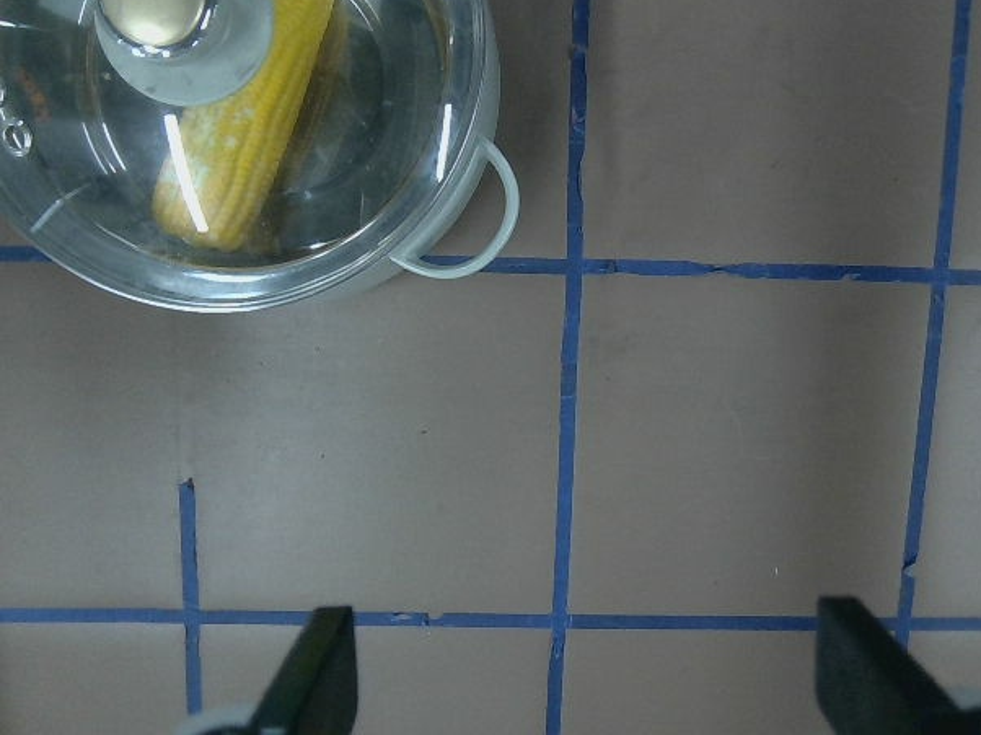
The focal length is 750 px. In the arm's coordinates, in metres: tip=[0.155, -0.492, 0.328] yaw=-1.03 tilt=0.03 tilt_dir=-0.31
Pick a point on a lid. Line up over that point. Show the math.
Lid: at (360, 149)
Going straight down, the gripper lands at: (534, 396)
Error right in the picture ≈ -0.097 m
Error up in the picture ≈ 0.149 m
Picture right, in the arm's axes = (cos(yaw), sin(yaw)) = (cos(-1.03), sin(-1.03)) = (0.515, -0.857)
Picture up, in the arm's axes = (-sin(yaw), cos(yaw)) = (0.857, 0.515)
Move = error right × picture right + error up × picture up = -0.097 × (0.515, -0.857) + 0.149 × (0.857, 0.515) = (0.078, 0.160) m
New position = tip + move = (0.155, -0.492) + (0.078, 0.160) = (0.233, -0.332) m
Distance to move = √(0.078² + 0.160²) = 0.178 m
Lined up before the move (within 0.02 m)? 0.178 ≥ 0.02, so no
